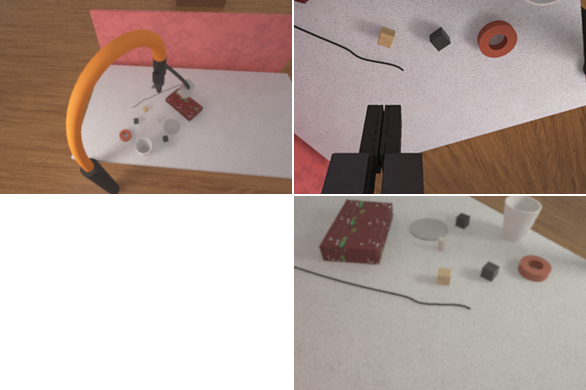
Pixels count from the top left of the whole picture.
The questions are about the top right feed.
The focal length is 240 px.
Operator: Which would be closer to the fingertips, the roll of tape or the block @ [386, 37]?
Robot: The block.
